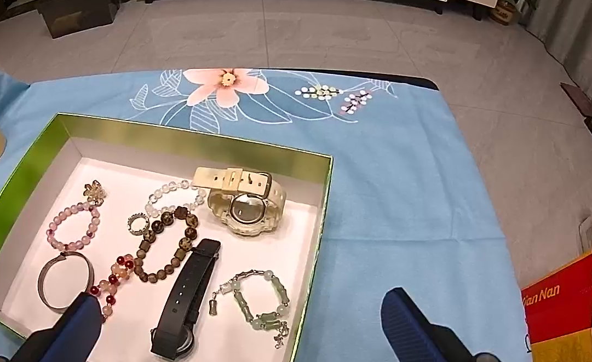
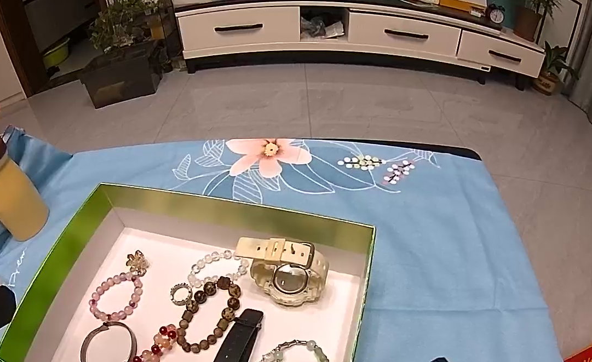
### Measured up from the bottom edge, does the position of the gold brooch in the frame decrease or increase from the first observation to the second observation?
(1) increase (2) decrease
(2)

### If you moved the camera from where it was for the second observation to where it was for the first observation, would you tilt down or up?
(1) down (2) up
(1)

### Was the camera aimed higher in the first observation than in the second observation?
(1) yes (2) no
(2)

